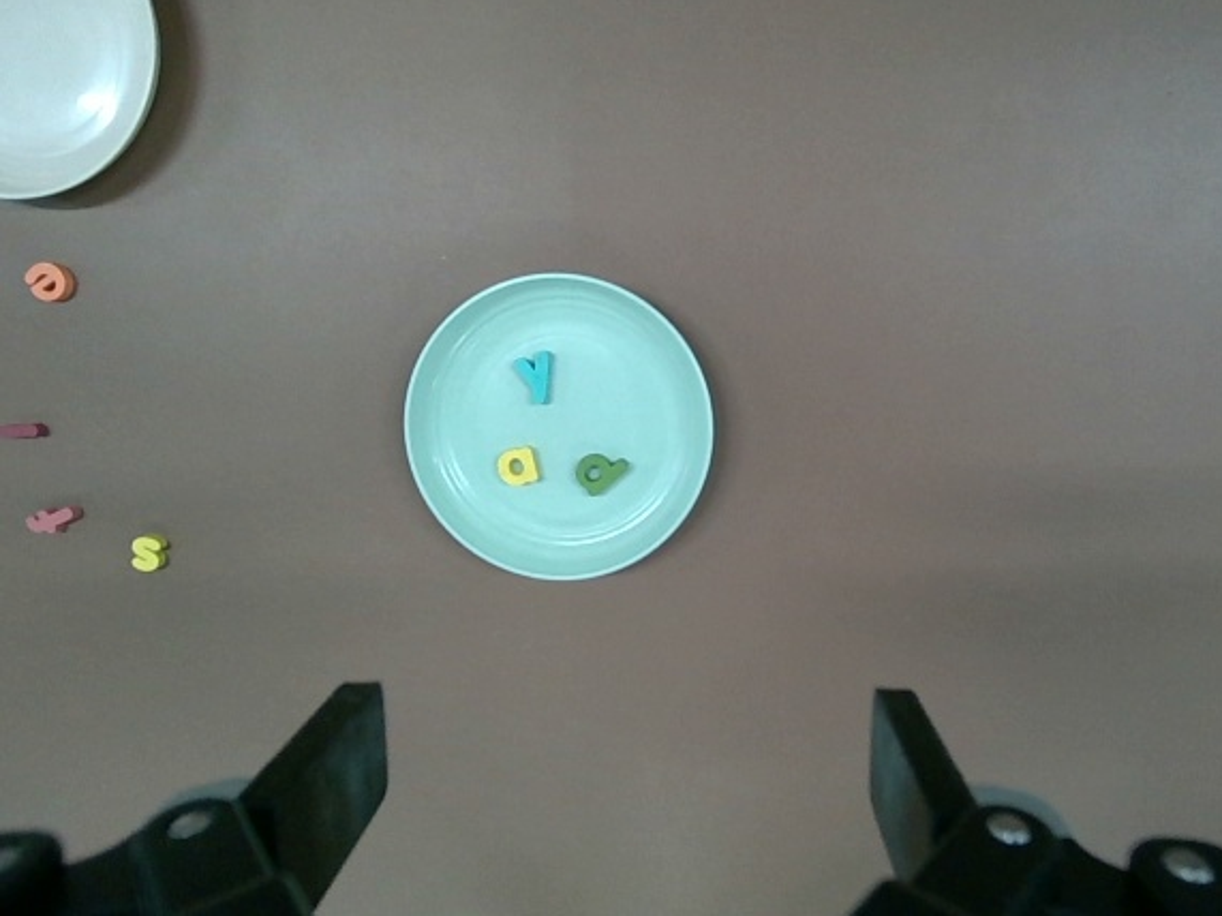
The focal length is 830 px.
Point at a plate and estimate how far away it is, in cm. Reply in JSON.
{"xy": [625, 386], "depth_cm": 54.5}
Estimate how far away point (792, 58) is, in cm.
52.0
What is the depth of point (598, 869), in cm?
59.7
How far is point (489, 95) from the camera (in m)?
0.530
